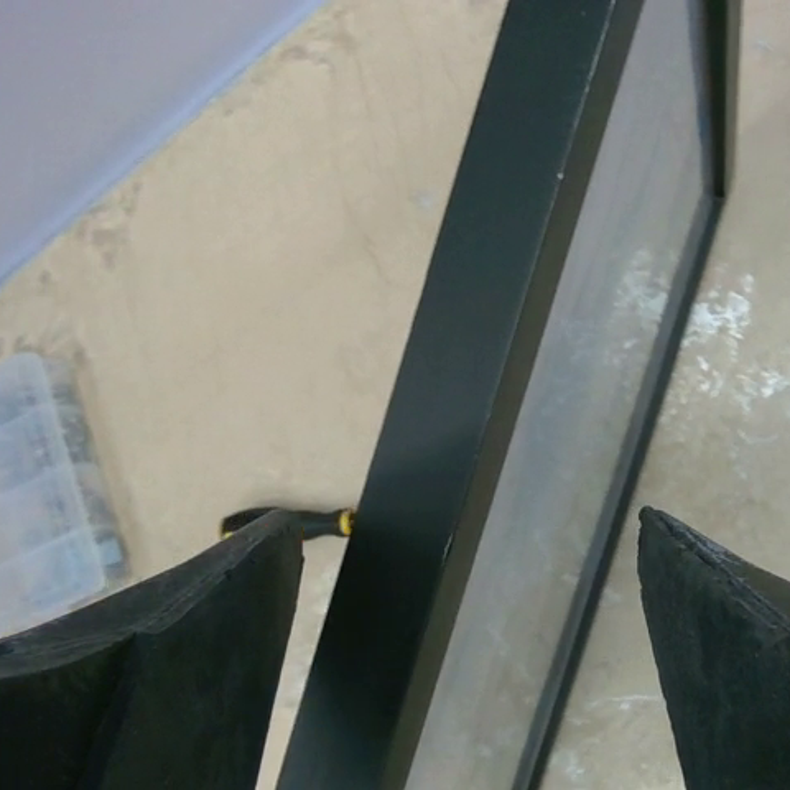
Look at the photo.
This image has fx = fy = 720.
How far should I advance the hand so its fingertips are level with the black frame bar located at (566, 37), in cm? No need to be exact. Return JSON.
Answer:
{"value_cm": 7}
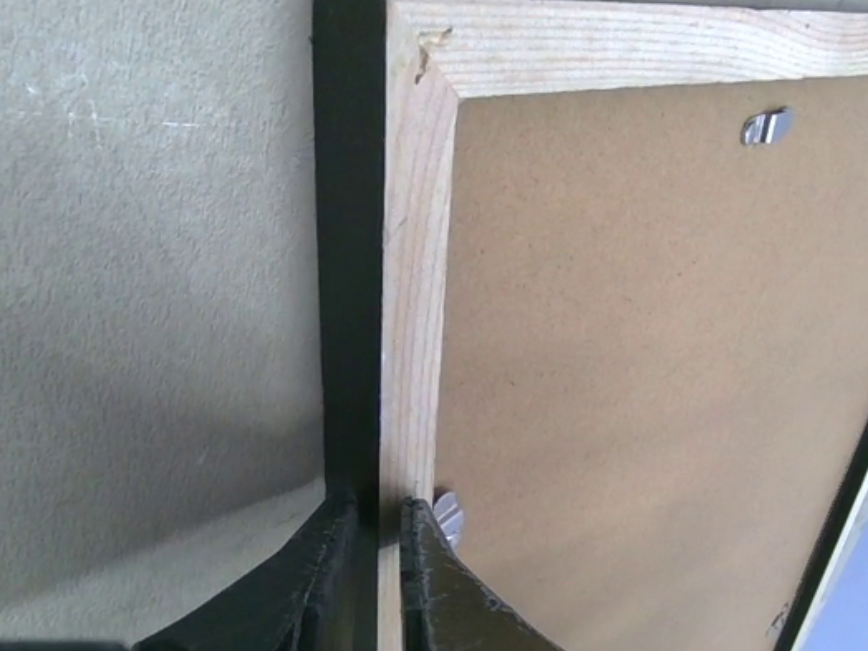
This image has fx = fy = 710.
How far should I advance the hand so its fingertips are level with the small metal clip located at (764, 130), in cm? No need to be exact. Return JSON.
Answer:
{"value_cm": 11}
